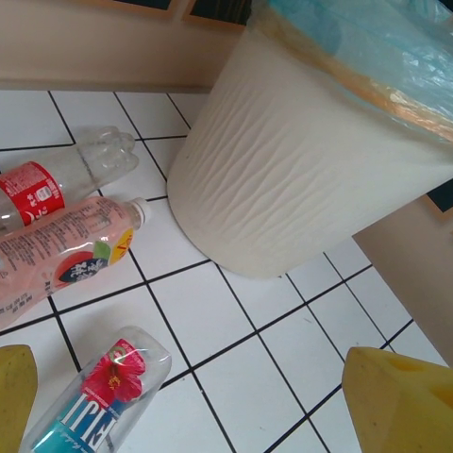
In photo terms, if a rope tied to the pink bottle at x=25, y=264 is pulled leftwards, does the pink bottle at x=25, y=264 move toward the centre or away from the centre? Away from the centre
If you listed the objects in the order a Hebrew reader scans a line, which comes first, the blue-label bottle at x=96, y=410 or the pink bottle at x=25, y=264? The blue-label bottle
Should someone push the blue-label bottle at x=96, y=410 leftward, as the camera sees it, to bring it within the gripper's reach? No
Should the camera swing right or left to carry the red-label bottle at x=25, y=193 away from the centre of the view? Right
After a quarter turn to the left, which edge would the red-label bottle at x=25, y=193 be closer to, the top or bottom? Bottom
